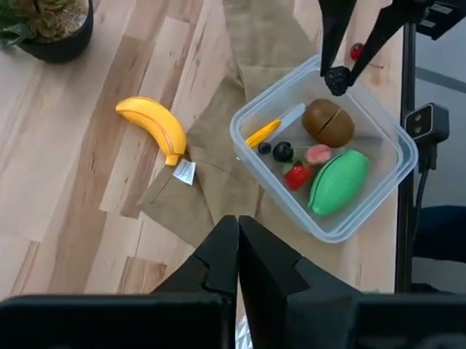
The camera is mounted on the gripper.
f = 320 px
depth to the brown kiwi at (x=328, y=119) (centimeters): 37.5
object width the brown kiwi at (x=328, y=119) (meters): 0.064
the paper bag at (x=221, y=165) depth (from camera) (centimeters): 36.9
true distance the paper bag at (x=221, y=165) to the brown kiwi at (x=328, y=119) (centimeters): 13.9
